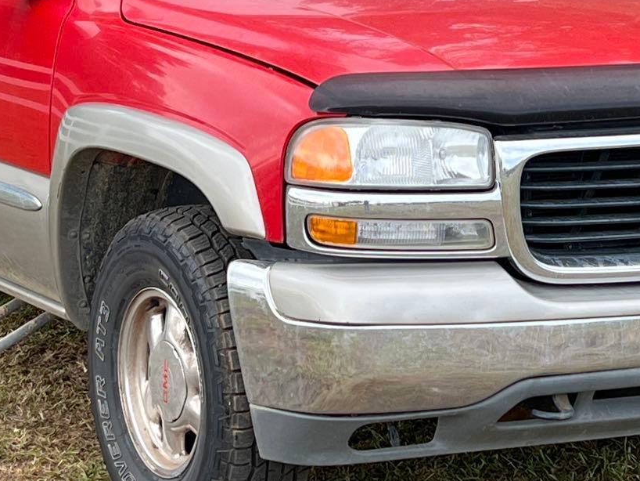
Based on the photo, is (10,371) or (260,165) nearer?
(260,165)

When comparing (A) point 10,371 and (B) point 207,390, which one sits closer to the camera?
(B) point 207,390

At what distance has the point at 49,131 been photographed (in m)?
4.46

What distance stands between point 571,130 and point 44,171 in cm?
150

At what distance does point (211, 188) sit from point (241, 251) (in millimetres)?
169

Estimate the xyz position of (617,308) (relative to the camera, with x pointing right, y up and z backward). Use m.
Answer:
(0.62, -0.14, -3.66)

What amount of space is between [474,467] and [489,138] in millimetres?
1437

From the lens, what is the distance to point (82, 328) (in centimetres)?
456

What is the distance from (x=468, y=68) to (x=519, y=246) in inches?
15.5

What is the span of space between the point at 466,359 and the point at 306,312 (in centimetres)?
34

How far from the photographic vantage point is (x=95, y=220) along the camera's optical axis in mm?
4530

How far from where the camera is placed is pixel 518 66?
12.2ft

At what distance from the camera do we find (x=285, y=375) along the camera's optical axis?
365cm

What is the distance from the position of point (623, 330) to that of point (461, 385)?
0.36m

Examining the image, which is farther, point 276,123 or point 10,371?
point 10,371

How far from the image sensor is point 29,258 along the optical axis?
4.70 metres

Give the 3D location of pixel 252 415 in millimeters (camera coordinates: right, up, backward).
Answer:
(-145, -373, -3772)

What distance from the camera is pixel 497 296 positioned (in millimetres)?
3590

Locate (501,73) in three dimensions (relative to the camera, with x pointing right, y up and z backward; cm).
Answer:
(38, 35, -364)

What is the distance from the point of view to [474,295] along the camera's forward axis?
3578mm

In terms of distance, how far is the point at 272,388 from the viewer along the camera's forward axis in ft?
12.1
